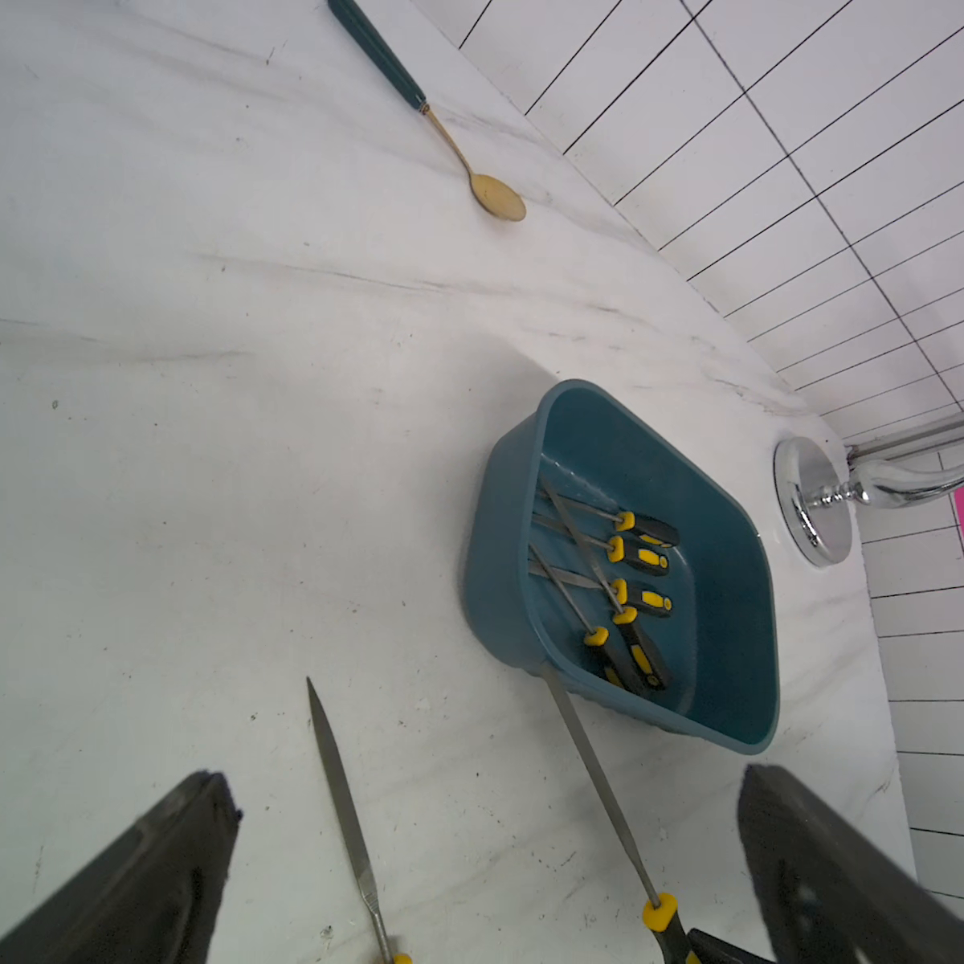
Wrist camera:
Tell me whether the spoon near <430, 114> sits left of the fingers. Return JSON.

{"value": true}

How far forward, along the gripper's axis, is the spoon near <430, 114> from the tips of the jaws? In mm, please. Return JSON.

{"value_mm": 405}

